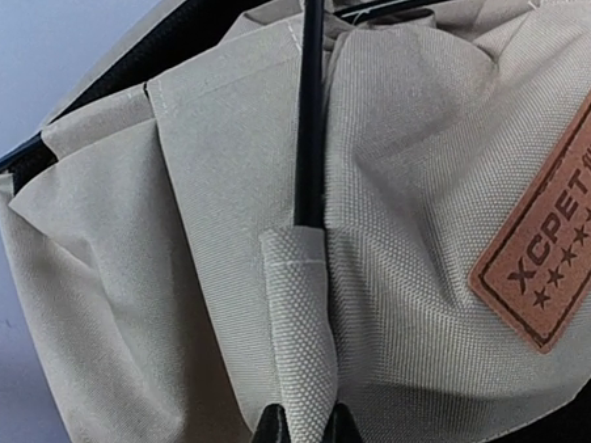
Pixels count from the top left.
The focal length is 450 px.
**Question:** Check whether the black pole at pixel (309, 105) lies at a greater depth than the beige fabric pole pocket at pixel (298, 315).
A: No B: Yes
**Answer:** B: Yes

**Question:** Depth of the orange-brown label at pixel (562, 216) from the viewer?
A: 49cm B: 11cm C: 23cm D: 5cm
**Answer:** B: 11cm

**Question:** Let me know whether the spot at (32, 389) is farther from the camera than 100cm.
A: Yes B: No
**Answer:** B: No

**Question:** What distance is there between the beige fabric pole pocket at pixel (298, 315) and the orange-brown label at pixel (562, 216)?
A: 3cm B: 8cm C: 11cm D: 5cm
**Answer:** B: 8cm

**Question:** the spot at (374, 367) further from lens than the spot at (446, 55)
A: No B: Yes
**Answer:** A: No

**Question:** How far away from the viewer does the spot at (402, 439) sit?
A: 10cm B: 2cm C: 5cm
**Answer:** A: 10cm

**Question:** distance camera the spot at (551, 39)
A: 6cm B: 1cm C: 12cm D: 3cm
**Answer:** C: 12cm

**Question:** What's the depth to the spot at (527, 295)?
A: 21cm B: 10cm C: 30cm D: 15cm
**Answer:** B: 10cm

